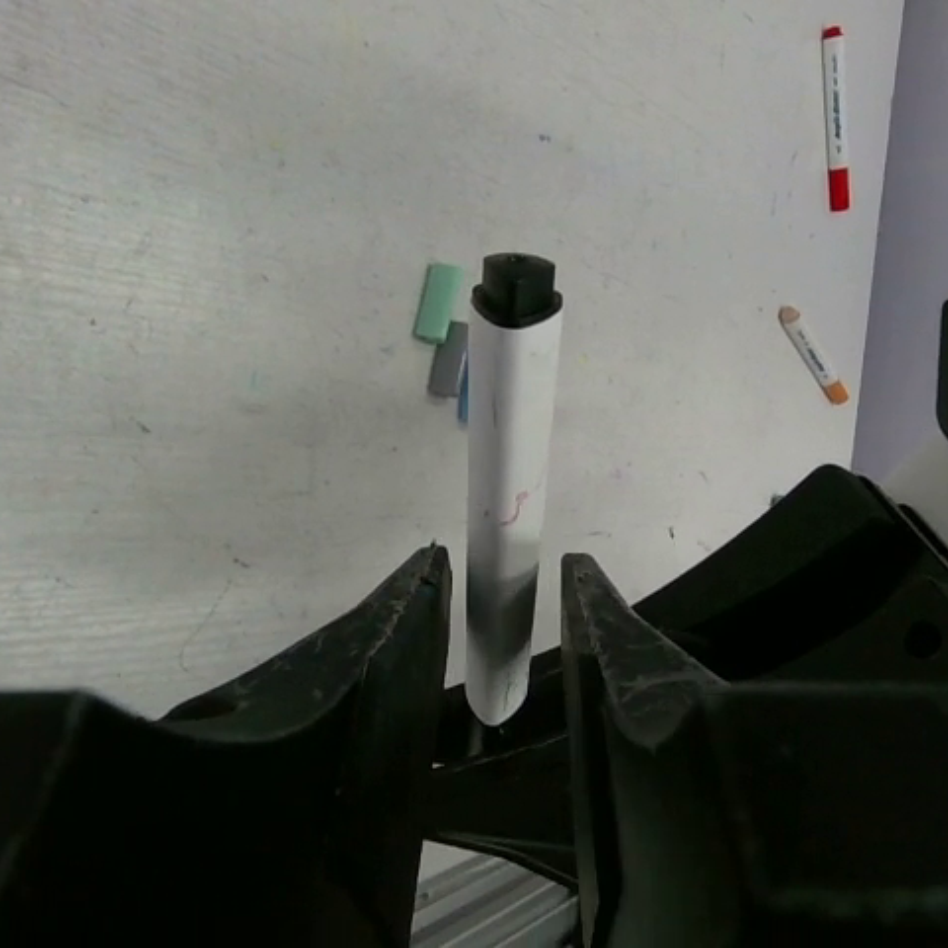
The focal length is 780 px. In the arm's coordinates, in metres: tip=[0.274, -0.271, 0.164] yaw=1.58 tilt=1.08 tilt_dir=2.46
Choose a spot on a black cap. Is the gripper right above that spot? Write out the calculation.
Black cap: pixel (518, 297)
Going straight down, the gripper lands at: (163, 491)
Error right in the picture ≈ -0.027 m (measured in the arm's xy plane; from this camera angle, the point appears right of the landing spot)
Error up in the picture ≈ 0.047 m
Picture right, in the arm's axes = (cos(yaw), sin(yaw)) = (cos(1.58), sin(1.58)) = (-0.009, 1.000)
Picture up, in the arm's axes = (-sin(yaw), cos(yaw)) = (-1.000, -0.009)
Move = error right · picture right + error up · picture up = -0.027 · (-0.009, 1.000) + 0.047 · (-1.000, -0.009) = (-0.047, -0.027) m
Goal = tip + move = (0.274, -0.271) + (-0.047, -0.027) = (0.227, -0.298) m
Length of the move = √((-0.047)² + (-0.027)²) = 0.054 m
Lined up (within 0.02 m)? 0.054 ≥ 0.02, so no
